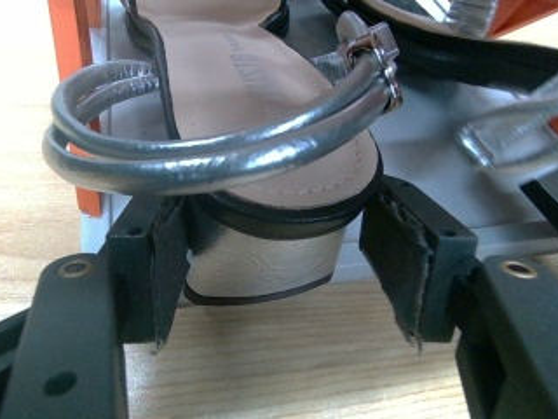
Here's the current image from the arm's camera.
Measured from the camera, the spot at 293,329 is 13.1 cm away.
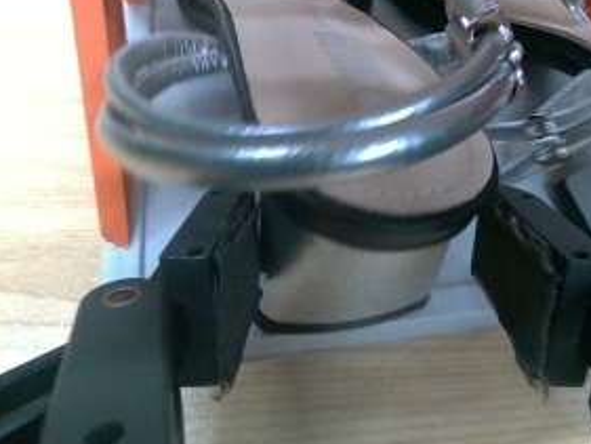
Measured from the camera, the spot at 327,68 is 10.0 cm away.
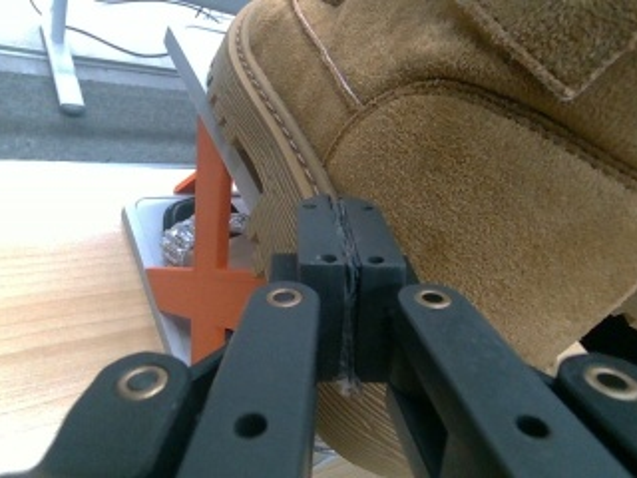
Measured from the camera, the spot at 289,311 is 7.3 cm away.
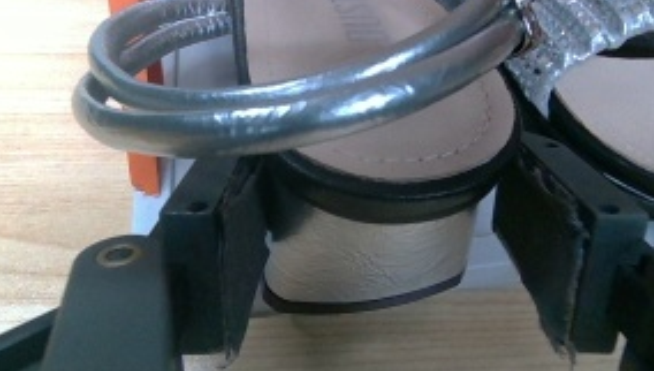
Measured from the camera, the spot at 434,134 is 8.9 cm away.
